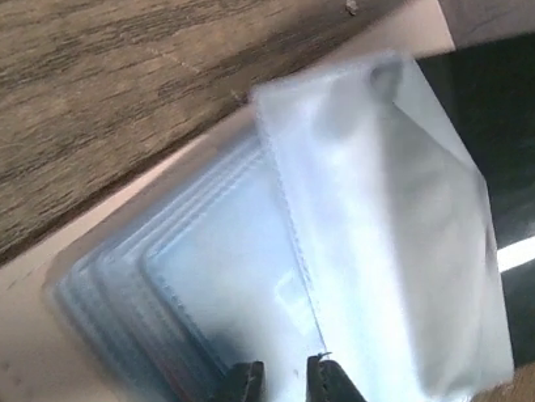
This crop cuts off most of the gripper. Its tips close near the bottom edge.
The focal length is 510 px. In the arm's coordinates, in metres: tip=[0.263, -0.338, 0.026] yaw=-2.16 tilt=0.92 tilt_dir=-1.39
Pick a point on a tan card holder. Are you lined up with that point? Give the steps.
Tan card holder: pixel (5, 331)
Where the gripper would land if lowered straight down: (225, 380)
Error right in the picture ~ -0.044 m
Error up in the picture ~ 0.013 m
Picture right, in the arm's axes = (cos(yaw), sin(yaw)) = (cos(-2.16), sin(-2.16)) = (-0.556, -0.831)
Picture up, in the arm's axes = (-sin(yaw), cos(yaw)) = (0.831, -0.556)
Move = error right * picture right + error up * picture up = -0.044 * (-0.556, -0.831) + 0.013 * (0.831, -0.556) = (0.035, 0.029) m
Target = tip + move = (0.263, -0.338) + (0.035, 0.029) = (0.298, -0.309) m
Distance to move = sqrt(0.035**2 + 0.029**2) = 0.045 m
Lined up (within 0.02 m)? 0.045 >= 0.02, so no
